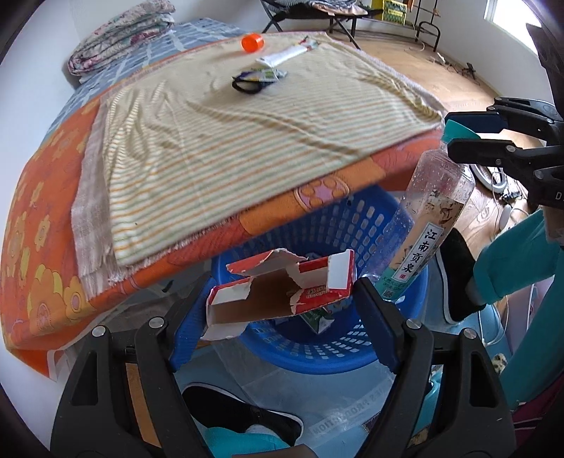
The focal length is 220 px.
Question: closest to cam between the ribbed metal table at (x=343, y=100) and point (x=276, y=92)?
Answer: This photo doesn't show any ribbed metal table.

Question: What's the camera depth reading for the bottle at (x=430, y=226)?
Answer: About 0.132 m

